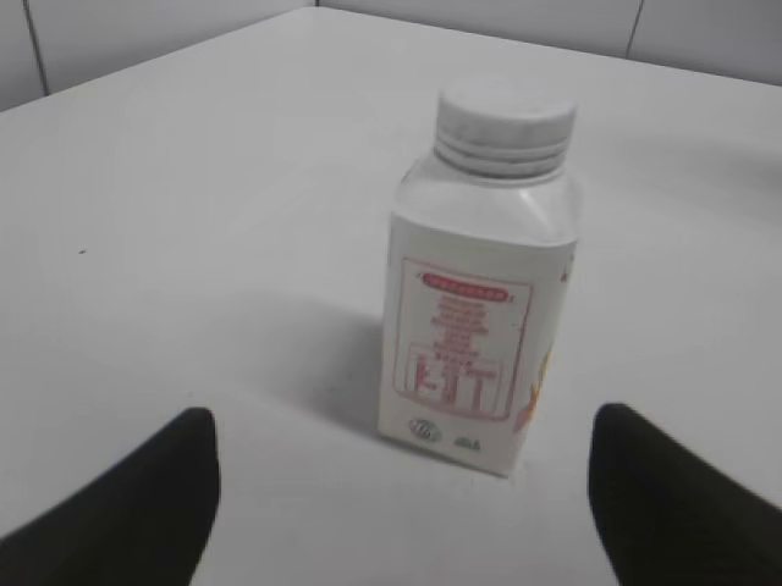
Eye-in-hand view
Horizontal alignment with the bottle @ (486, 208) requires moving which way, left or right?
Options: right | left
right

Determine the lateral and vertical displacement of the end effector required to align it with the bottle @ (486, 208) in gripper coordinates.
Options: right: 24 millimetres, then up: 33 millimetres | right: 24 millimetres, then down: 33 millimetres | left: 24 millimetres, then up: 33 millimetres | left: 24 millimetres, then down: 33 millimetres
right: 24 millimetres, then up: 33 millimetres

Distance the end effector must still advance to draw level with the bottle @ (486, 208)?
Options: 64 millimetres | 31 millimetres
64 millimetres

